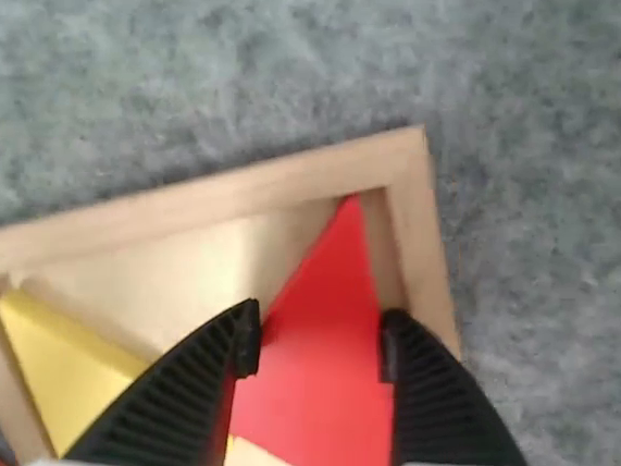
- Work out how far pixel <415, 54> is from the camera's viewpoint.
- I'd estimate 10.8 centimeters.
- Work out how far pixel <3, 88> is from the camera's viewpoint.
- I'd estimate 11.5 centimeters.
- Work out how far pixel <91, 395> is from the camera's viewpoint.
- I'd estimate 12.8 centimeters.
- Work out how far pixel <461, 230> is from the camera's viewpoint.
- I'd estimate 11.9 centimeters.
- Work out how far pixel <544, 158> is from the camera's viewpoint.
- I'd estimate 11.3 centimeters.
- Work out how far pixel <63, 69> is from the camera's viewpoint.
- I'd estimate 11.3 centimeters.
